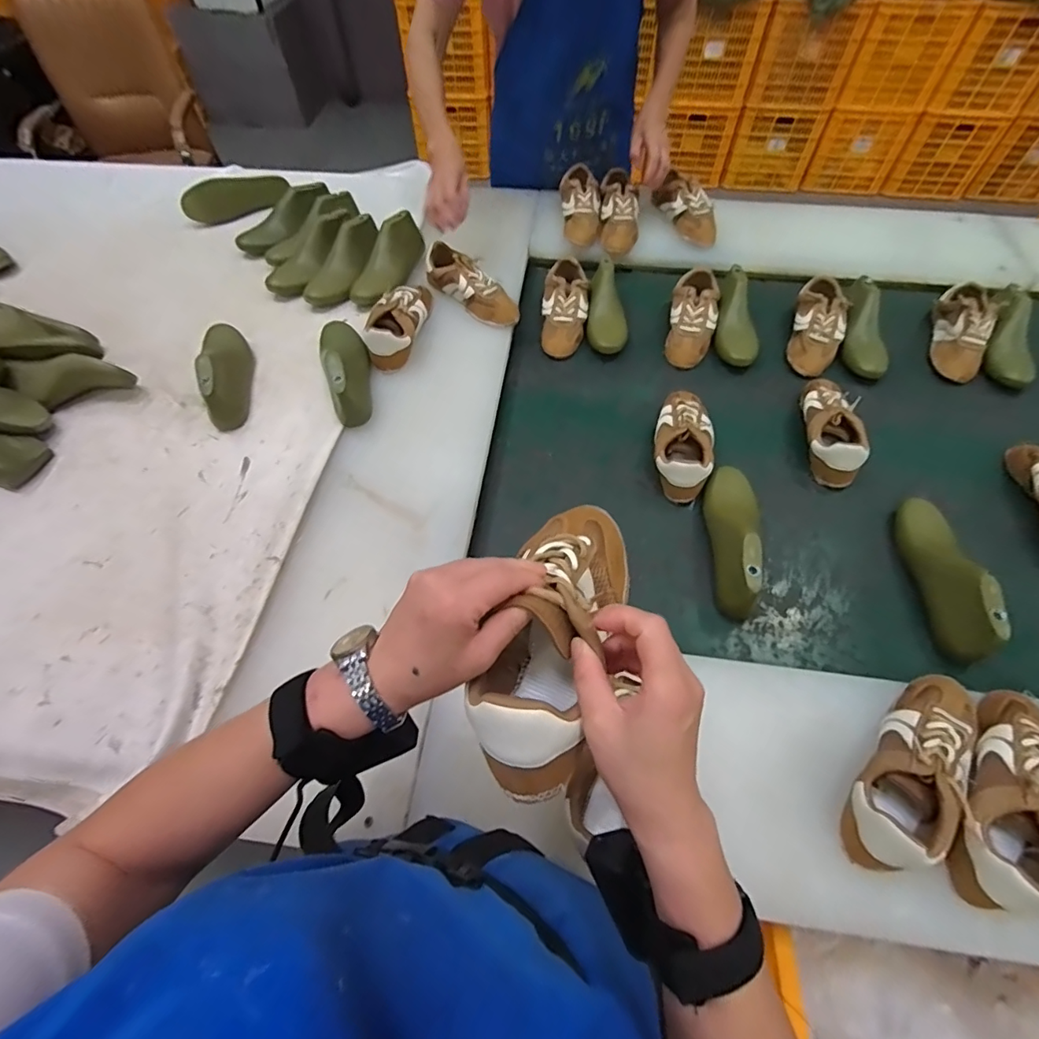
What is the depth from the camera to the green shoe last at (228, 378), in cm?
80.6
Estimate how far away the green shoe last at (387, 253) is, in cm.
95.5
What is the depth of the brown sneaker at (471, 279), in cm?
92.1
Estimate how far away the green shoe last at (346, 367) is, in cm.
79.8
